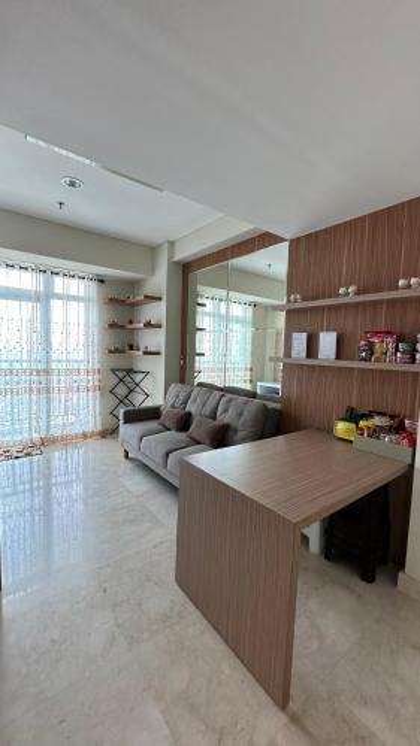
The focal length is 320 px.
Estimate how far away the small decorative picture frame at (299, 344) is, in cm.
262.1
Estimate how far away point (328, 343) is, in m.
2.40
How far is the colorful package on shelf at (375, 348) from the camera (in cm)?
207.4
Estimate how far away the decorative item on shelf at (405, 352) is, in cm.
190.7
